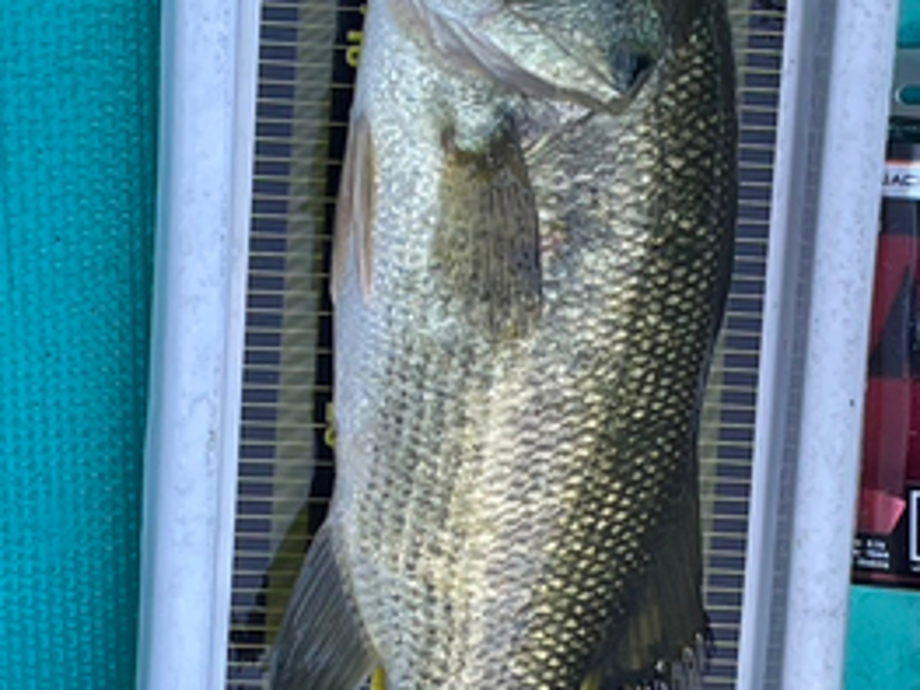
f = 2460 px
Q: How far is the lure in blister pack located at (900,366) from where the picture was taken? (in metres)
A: 0.725 meters
